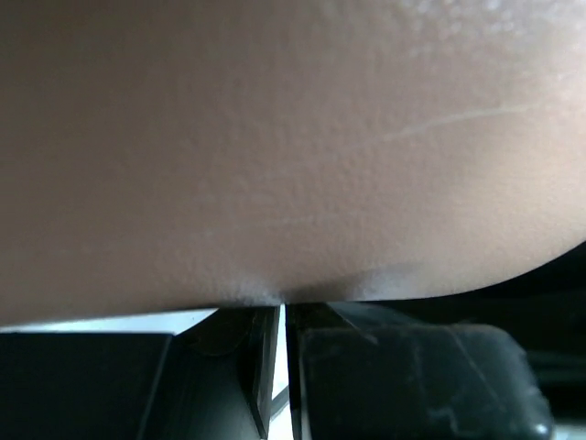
(1) Looking at this photo, would you say the spot at 50,166 is nearer to the camera than the spot at 309,242?
Solution: Yep
(2) I'm checking: the spot at 72,206 further than 14 cm from the camera?
Solution: Nope
(3) What's the camera depth reading for the spot at 170,339? Report lengths in centimetres. Just the number.
Solution: 4.2
(4) Report the depth value at the spot at 292,18. Report lengths in centimetres. Just the number.
Solution: 4.2
(5) Depth reading at the spot at 133,209? Report lengths in centimetres. Just the number.
Solution: 6.1
(6) Camera-to-spot at 302,318 range? Report lengths in centimetres. Just the number.
Solution: 8.5
(7) Please give distance of the spot at 302,318 from the spot at 72,206. Report lengths in centimetres. Just the number.
Solution: 5.3
